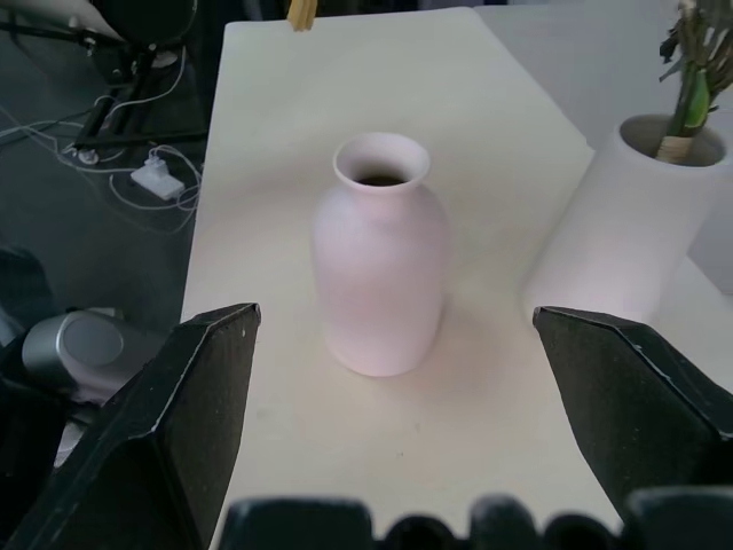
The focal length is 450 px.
The image puts the taller white vase seen at 380,232 at a depth of 21.5 cm.
The real width of the taller white vase seen at 380,232 is roughly 7.2 cm.
